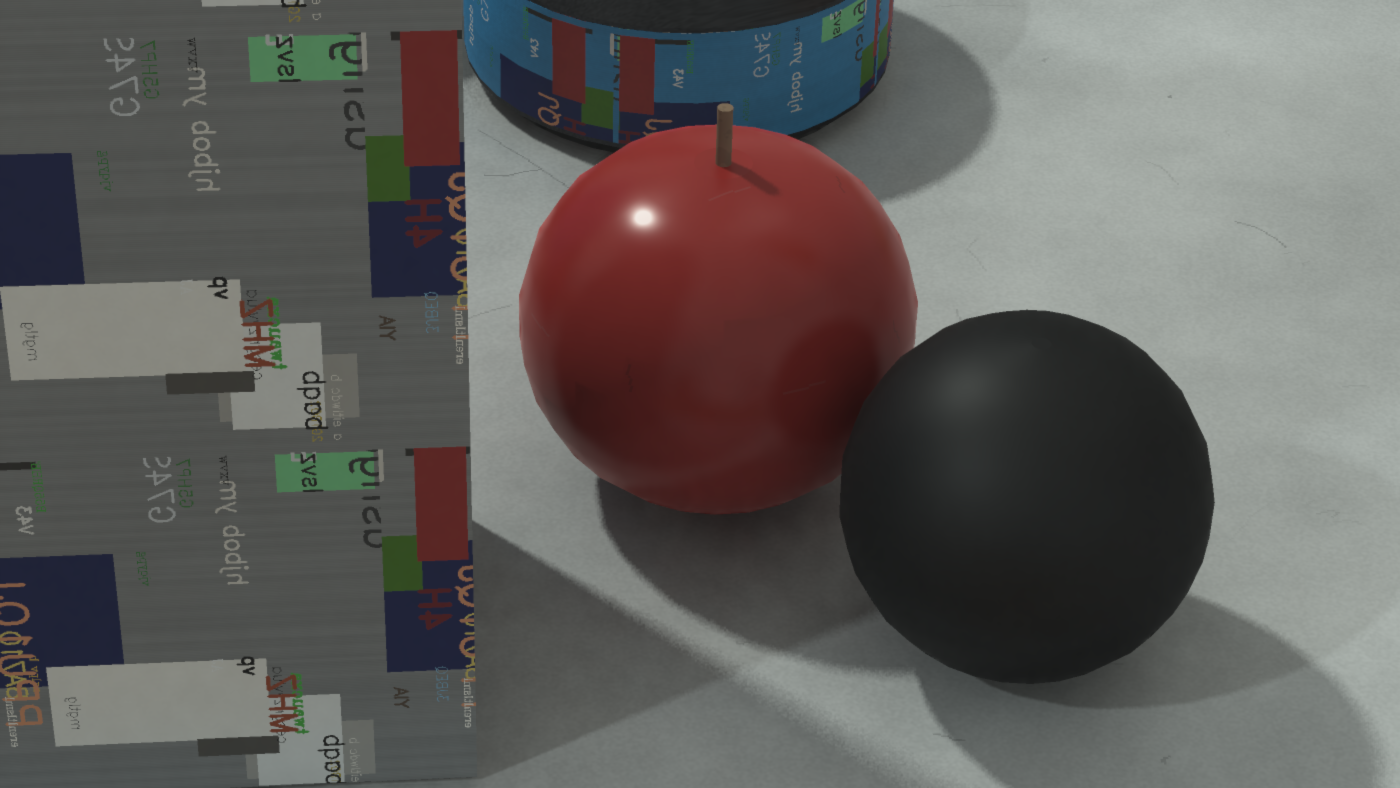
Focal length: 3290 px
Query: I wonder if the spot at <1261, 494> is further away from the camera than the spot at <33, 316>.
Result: Yes
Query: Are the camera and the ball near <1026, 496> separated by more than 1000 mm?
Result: No
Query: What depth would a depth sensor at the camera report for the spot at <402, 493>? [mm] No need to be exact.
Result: 455
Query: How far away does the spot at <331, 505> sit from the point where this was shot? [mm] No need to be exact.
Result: 455
